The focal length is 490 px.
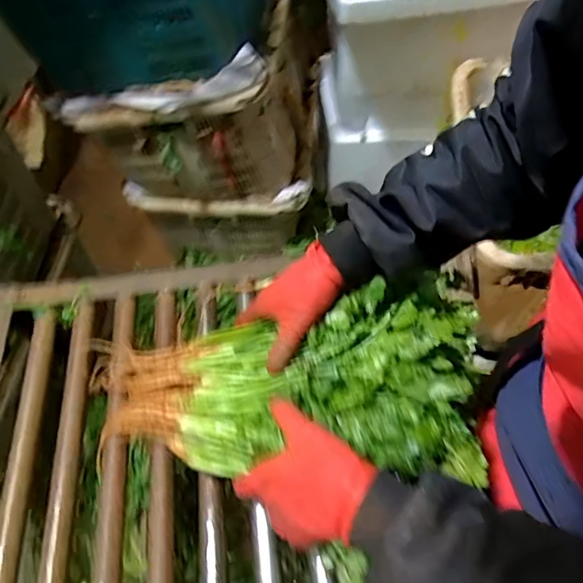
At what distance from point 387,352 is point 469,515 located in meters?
0.15

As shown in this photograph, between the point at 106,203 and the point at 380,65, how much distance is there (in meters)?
1.06

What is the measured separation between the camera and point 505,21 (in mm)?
1102

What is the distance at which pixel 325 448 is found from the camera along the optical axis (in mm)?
358

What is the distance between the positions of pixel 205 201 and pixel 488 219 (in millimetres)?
898

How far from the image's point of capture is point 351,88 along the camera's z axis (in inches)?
43.45

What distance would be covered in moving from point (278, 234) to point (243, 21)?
56.8 cm

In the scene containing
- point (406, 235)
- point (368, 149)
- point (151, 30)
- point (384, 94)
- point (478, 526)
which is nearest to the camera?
point (478, 526)

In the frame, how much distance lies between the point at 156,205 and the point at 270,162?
0.33 metres

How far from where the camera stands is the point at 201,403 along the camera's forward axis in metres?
0.43

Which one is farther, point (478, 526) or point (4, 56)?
point (4, 56)

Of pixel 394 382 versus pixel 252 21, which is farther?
pixel 252 21

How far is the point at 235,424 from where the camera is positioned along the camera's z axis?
0.42 m

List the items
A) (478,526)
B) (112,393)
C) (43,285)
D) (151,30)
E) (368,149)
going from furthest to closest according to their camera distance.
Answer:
(368,149)
(151,30)
(43,285)
(112,393)
(478,526)

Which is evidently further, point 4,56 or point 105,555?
point 4,56

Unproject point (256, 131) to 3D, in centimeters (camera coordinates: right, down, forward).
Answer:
(-7.4, -33.9, 103.4)

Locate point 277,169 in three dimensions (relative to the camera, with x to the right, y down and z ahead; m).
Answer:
(-0.034, -0.296, 1.185)

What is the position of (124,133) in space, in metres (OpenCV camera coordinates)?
(-0.358, -0.340, 1.050)

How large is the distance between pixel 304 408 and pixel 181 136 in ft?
2.67

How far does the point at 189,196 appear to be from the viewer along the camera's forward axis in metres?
1.24

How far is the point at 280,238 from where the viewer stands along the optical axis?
4.604ft

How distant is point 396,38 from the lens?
101.3 cm

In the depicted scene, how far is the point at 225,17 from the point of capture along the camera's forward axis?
90.8 centimetres
